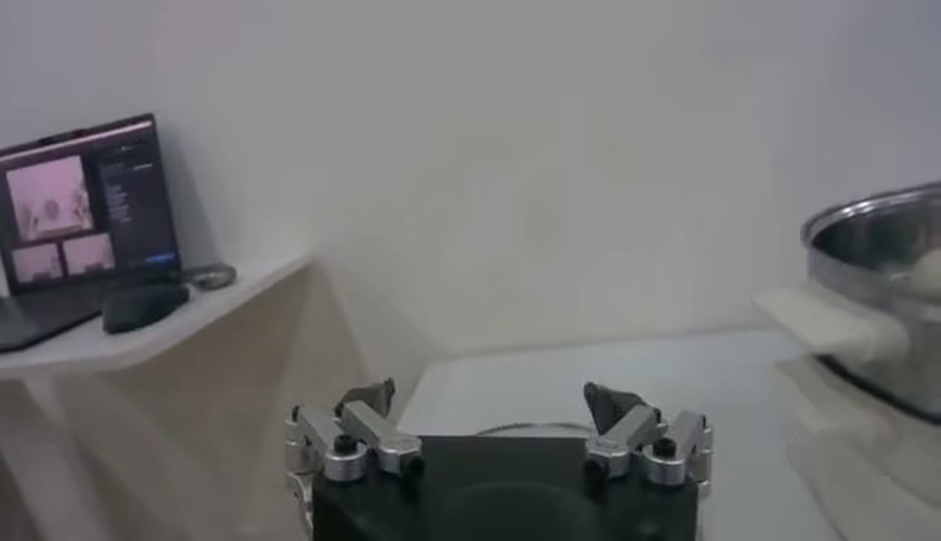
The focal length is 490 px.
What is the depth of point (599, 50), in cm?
61.9
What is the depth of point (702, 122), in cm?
61.9
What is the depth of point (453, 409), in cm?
62.4
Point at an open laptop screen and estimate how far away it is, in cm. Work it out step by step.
Pixel: (91, 206)
Edge pixels: (69, 133), (94, 277)
Apparent span = sqrt((94 - 69)^2 + (277 - 133)^2) = 146 px
Real span: about 23.1 cm
Depth = focal length * real span / apparent span = 490 * 23.1 / 146 = 77.5 cm
